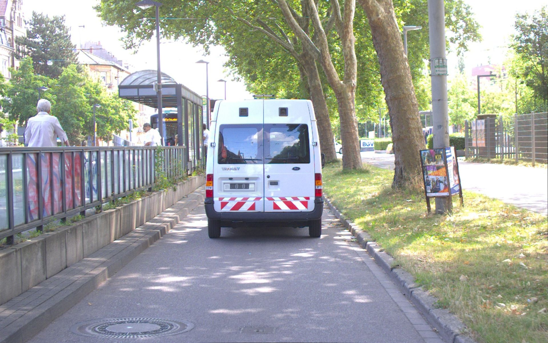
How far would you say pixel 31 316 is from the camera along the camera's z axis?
8144mm

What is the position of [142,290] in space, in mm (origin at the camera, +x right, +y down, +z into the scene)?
(-1390, 1299, 10460)

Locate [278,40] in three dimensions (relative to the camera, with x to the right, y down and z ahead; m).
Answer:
(0.36, -7.13, 55.22)

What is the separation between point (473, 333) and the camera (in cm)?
748

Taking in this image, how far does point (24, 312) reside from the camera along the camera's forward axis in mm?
8309

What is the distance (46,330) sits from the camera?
8.08 metres

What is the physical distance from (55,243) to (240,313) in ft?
8.23

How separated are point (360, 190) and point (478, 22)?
2435 cm

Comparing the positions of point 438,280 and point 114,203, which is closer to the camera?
point 438,280

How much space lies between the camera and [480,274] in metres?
10.6

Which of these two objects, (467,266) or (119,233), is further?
(119,233)

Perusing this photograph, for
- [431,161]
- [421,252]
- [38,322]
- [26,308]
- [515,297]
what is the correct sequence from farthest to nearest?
[431,161] > [421,252] > [515,297] > [26,308] > [38,322]

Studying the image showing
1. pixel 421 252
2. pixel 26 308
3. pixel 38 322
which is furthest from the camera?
pixel 421 252

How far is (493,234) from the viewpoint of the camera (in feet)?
47.6

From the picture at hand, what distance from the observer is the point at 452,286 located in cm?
991

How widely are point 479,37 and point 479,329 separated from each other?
4238cm

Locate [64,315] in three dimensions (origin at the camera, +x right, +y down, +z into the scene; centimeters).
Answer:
(-183, 129, 864)

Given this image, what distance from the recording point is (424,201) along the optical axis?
789 inches

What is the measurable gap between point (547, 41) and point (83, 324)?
37635mm

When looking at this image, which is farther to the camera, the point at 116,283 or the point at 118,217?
the point at 118,217

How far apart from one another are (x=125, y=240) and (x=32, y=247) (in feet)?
16.9

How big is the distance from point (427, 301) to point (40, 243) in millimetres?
3863

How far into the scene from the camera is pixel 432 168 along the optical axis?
18.0 metres
